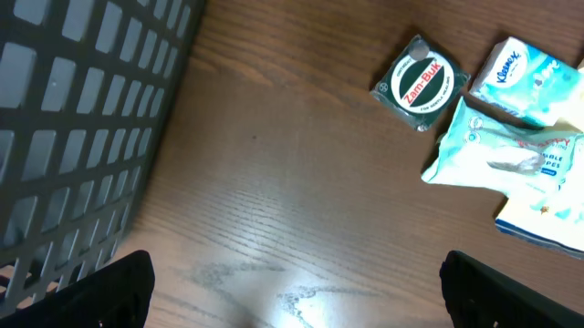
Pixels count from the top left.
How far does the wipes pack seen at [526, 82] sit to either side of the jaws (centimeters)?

right by 20.3 cm

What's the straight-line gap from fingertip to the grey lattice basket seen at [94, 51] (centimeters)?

about 15.2 cm

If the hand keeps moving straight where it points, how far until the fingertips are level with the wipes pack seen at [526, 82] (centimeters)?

about 19.2 cm

